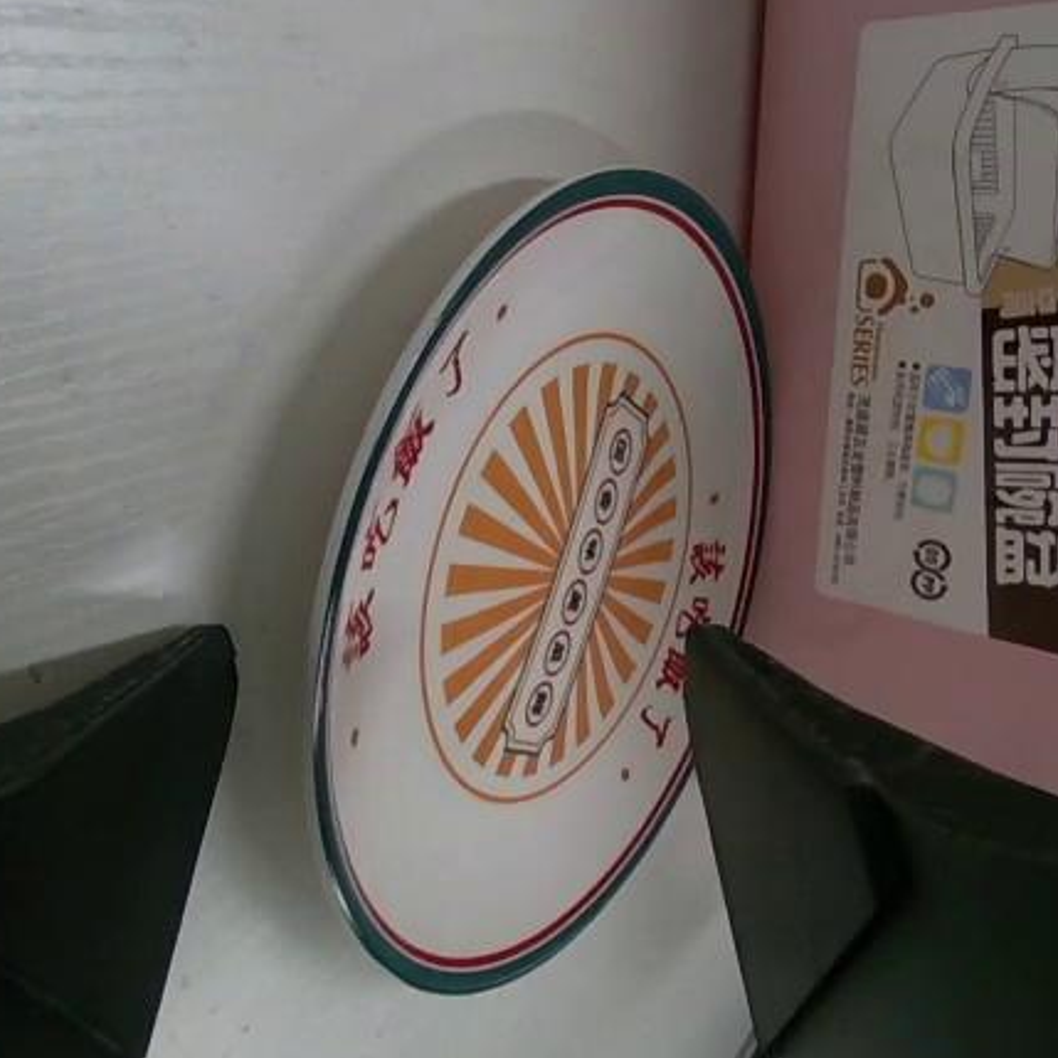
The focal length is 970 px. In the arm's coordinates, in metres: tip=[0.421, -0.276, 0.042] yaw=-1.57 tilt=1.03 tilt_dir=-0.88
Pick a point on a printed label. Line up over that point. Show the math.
Printed label: pixel (1022, 331)
Going straight down, the gripper lands at: (357, 615)
Error right in the picture ≈ 0.153 m
Error up in the picture ≈ 0.038 m
Picture right, in the arm's axes = (cos(yaw), sin(yaw)) = (cos(-1.57), sin(-1.57)) = (0.001, -1.000)
Picture up, in the arm's axes = (-sin(yaw), cos(yaw)) = (1.000, 0.001)
Move = error right × picture right + error up × picture up = 0.153 × (0.001, -1.000) + 0.038 × (1.000, 0.001) = (0.038, -0.153) m
New position = tip + move = (0.421, -0.276) + (0.038, -0.153) = (0.459, -0.429) m
Length of the move = √(0.038² + (-0.153)²) = 0.158 m
Lined up before moving (within 0.02 m)? 0.158 ≥ 0.02, so no
